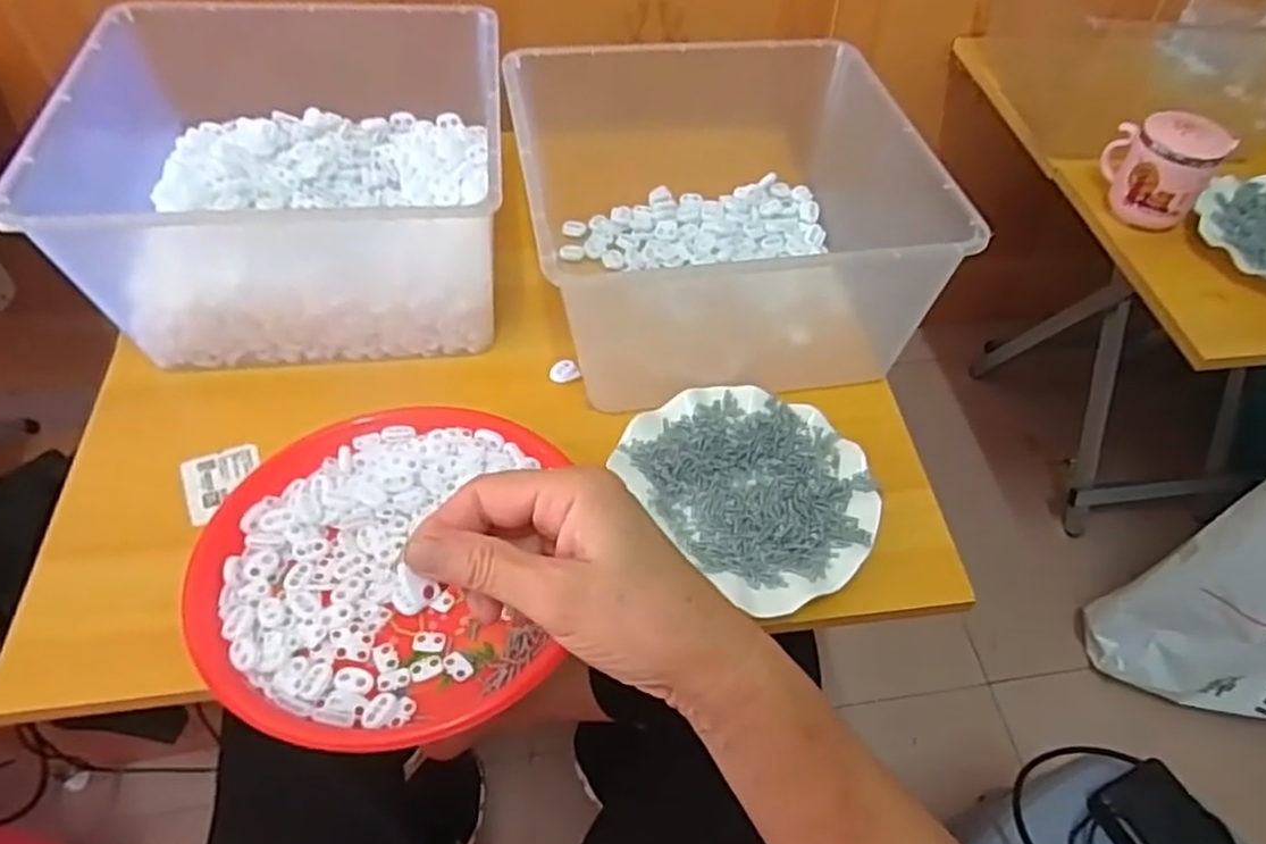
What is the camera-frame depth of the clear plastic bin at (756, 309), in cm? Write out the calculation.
Edge pixels: (531, 225), (988, 225)
Physical size across the view ~ 35.5 cm
Size in the image = 988 - 531 = 457 px
Focal length ~ 780 px
Depth = focal length * physical size / size in the image = 780 * 35.5 / 457 = 60.6 cm
